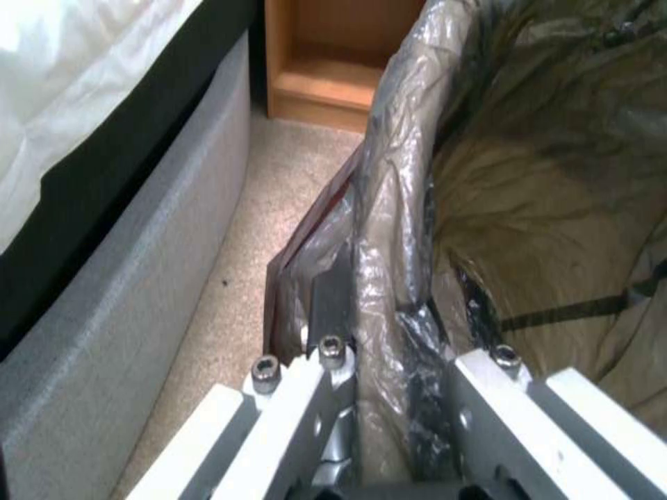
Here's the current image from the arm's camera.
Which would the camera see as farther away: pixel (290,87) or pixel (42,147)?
Pixel (290,87)
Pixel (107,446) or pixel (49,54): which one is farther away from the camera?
Pixel (107,446)
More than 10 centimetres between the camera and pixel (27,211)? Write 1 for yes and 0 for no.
1
